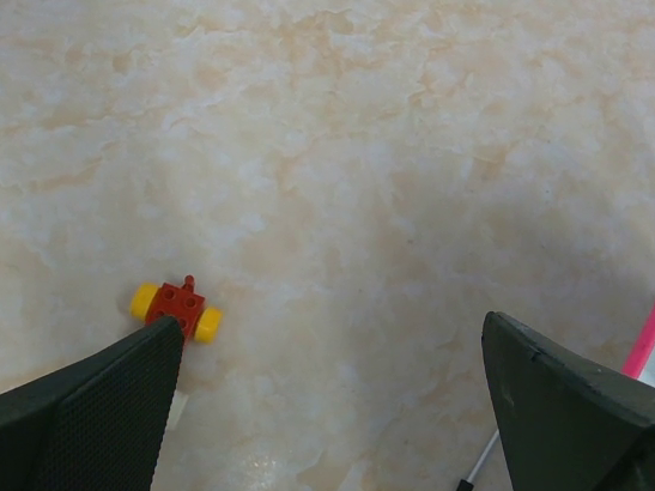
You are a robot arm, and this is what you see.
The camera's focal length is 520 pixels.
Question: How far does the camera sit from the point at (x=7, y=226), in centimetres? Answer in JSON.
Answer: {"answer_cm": 38.7}

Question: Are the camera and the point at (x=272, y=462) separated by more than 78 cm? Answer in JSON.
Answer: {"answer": false}

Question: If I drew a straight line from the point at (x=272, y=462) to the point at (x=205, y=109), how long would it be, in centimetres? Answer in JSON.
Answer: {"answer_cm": 29.2}

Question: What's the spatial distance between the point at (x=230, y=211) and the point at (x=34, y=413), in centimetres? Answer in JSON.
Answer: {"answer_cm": 35.3}

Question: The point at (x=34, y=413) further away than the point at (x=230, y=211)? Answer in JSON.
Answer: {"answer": false}

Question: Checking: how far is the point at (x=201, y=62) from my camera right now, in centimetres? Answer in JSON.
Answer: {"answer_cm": 45.8}

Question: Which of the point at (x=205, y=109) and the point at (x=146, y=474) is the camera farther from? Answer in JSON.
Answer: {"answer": "point at (x=205, y=109)"}

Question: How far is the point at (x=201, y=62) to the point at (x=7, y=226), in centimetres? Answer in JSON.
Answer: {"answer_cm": 20.8}

